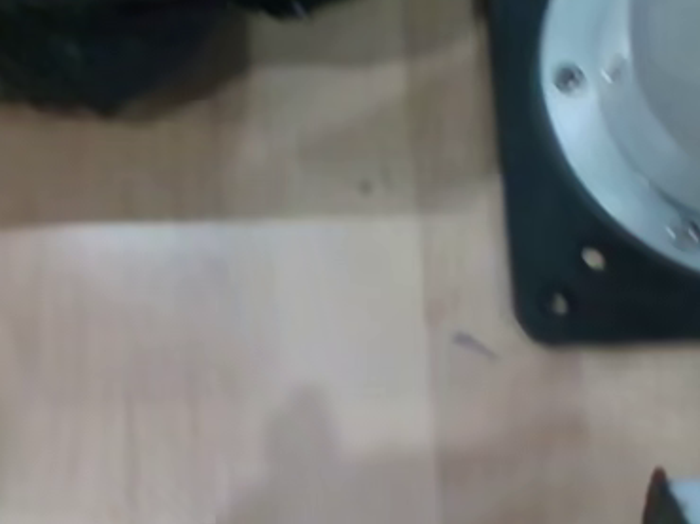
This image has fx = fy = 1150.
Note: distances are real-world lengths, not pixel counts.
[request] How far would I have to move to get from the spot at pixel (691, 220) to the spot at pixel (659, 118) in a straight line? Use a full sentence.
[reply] The direct distance between the spot at pixel (691, 220) and the spot at pixel (659, 118) works out to 1.4 inches.
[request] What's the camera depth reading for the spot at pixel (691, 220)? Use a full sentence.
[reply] From the lens, the spot at pixel (691, 220) is about 12.2 inches away.
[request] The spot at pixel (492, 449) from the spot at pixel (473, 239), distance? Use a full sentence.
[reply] The distance separating the spot at pixel (492, 449) and the spot at pixel (473, 239) is roughly 2.3 inches.
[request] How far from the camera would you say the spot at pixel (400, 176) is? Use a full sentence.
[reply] The z-distance from the camera to the spot at pixel (400, 176) is 13.1 inches.
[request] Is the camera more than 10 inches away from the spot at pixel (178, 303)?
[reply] Yes.
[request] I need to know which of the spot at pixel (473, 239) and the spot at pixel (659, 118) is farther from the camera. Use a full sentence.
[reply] Seen from the camera, of the spot at pixel (473, 239) and the spot at pixel (659, 118) the further one is the spot at pixel (473, 239).
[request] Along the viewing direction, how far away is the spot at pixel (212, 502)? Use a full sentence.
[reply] The range from the camera to the spot at pixel (212, 502) is 12.4 inches.
